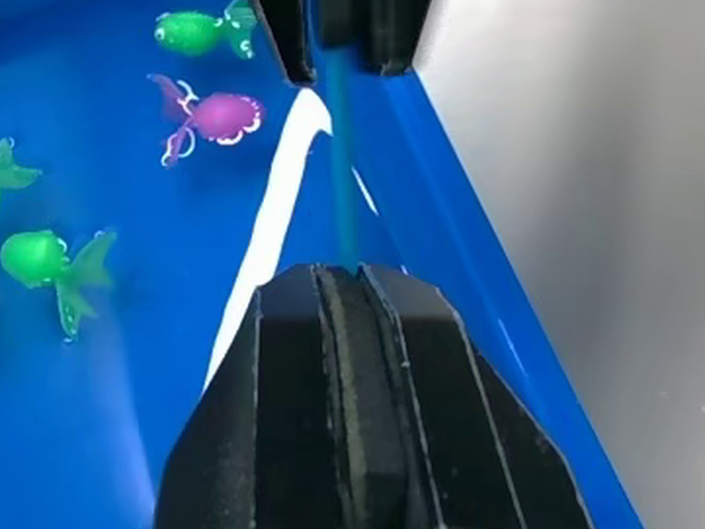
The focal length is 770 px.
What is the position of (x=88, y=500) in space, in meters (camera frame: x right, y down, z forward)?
(-0.069, 0.062, 0.199)

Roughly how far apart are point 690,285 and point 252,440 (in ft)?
0.700

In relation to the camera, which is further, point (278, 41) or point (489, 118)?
point (489, 118)

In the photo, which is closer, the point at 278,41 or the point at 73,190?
the point at 278,41

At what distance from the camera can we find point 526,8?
284 mm

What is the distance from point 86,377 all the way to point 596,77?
0.198m

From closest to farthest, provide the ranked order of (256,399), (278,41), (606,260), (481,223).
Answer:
(256,399)
(278,41)
(481,223)
(606,260)

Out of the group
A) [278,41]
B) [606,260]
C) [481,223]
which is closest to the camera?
[278,41]

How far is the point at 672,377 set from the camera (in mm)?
230

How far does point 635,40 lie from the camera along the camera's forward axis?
0.279 metres

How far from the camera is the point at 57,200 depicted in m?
0.229

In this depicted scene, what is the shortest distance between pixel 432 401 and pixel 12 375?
0.587 ft

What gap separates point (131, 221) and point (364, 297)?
6.36 inches

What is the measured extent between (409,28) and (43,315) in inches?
6.36

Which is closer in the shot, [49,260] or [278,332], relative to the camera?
[278,332]

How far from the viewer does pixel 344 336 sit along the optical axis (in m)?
0.072

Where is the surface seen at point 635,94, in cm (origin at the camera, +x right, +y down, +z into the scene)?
(9.9, -6.0, 26.9)

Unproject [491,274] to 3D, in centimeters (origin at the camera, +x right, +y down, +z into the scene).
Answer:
(3.0, 0.2, 16.7)

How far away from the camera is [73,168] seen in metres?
0.233

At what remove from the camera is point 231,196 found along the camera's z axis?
225 millimetres

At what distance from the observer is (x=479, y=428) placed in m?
0.065

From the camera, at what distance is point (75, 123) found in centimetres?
23.8
